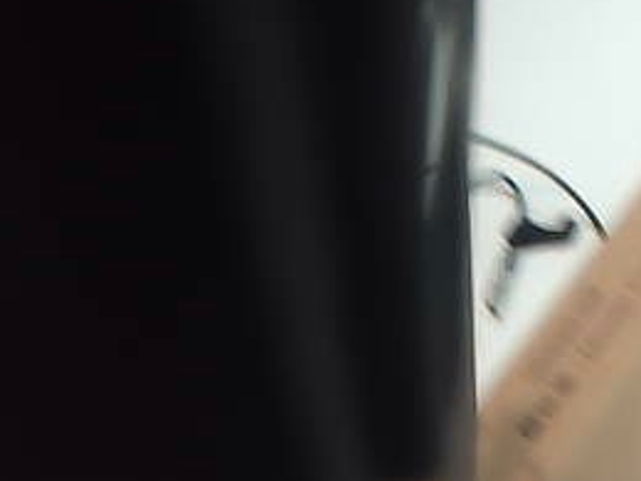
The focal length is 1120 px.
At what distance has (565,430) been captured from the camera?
401 mm

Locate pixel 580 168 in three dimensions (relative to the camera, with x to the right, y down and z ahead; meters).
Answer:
(0.150, -0.040, 0.641)

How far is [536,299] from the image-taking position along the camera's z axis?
23.04 inches

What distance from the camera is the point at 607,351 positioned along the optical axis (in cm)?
41.1

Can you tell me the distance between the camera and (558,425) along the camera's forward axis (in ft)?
1.332

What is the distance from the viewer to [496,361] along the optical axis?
1.882 feet

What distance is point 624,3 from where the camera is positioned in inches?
29.23

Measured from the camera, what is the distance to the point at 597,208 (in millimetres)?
600

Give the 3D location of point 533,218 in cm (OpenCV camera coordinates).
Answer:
(12.2, -1.2, 64.0)

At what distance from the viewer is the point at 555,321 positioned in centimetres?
44.6

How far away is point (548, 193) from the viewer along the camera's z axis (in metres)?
0.648
